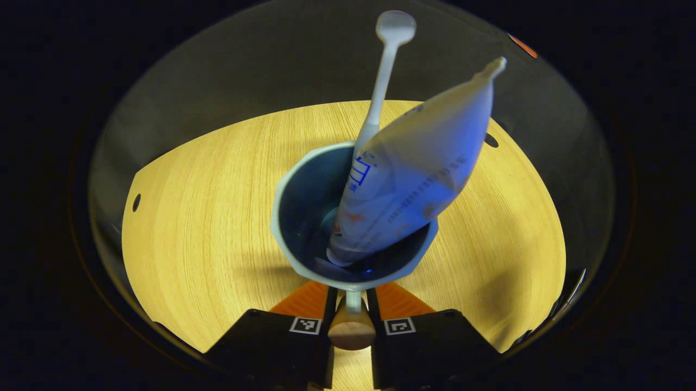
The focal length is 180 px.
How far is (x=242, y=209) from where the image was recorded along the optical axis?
0.270m

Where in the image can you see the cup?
(304,217)

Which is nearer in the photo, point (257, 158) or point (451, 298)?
point (451, 298)

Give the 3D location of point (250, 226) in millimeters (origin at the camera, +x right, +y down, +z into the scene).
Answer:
(-163, 53, 257)

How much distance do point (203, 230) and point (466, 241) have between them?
0.474 meters

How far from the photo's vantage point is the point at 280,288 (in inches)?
8.34

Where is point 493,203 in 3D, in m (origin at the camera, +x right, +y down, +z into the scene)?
(0.271, 0.010, 0.237)

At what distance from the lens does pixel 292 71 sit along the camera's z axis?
8.16 inches

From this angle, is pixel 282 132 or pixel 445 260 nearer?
pixel 445 260

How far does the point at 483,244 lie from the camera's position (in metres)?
0.212

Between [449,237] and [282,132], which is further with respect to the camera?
[282,132]

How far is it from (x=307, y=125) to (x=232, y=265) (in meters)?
0.321

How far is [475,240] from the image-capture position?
21.6 centimetres

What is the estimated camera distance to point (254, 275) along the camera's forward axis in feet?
0.721

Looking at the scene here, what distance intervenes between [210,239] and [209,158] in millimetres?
215

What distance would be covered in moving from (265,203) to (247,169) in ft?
0.298

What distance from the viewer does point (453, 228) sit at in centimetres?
22.8

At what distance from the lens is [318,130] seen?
0.972 feet

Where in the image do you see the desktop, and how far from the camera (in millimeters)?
[206,217], 265 millimeters
